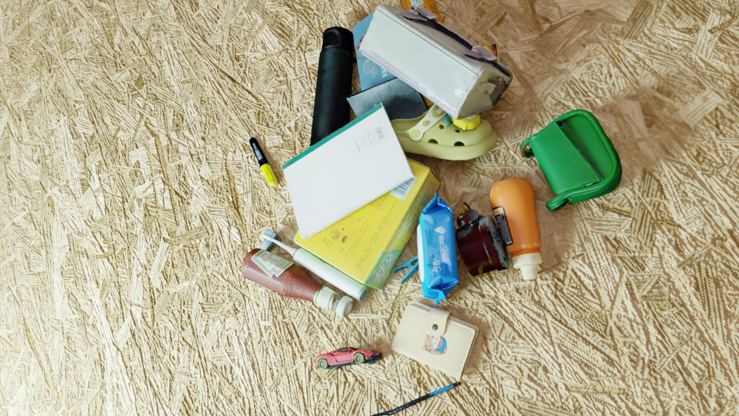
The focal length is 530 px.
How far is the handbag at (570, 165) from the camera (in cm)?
77.5
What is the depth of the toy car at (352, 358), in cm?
82.2
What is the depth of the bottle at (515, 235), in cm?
77.5
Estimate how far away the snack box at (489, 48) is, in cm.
89.7
